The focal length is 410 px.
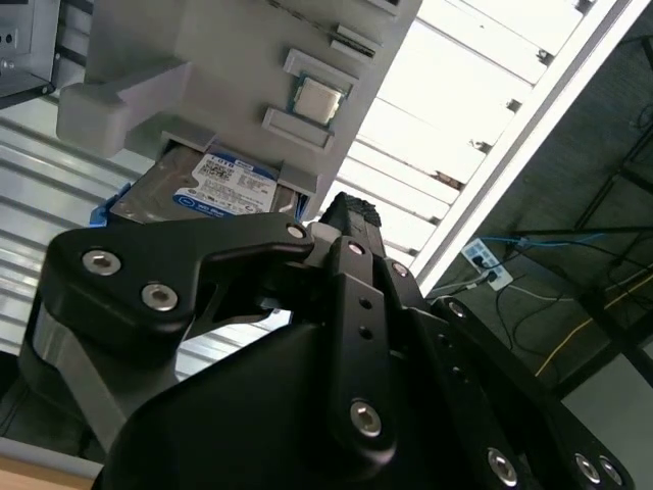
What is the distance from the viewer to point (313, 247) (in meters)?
0.116

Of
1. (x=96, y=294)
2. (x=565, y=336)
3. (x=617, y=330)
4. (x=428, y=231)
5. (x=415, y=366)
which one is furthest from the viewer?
(x=565, y=336)

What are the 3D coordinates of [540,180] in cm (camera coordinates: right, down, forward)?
(66.5, -19.5, 124.1)

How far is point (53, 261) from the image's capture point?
6.9cm

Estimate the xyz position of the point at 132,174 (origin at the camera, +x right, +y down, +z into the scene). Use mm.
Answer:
(-176, -63, 368)

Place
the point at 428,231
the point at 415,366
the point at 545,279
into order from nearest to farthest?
1. the point at 415,366
2. the point at 428,231
3. the point at 545,279

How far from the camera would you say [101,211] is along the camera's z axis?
0.706 feet

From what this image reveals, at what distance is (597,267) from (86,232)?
1648 millimetres

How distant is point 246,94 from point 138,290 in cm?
28.4

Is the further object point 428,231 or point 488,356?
point 428,231

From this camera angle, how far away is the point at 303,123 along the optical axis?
0.326 meters

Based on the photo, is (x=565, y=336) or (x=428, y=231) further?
(x=565, y=336)

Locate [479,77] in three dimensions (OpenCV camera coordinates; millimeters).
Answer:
(124, -133, 322)

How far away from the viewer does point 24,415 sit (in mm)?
1614

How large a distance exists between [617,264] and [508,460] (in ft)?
5.396

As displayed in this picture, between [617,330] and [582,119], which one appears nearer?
[582,119]

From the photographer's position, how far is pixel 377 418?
65mm

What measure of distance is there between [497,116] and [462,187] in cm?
6.7

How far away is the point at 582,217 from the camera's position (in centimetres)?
118.3

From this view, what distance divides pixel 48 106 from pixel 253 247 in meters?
0.342

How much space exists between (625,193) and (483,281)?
509mm

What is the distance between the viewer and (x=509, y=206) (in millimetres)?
1290

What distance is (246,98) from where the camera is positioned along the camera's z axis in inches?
12.77
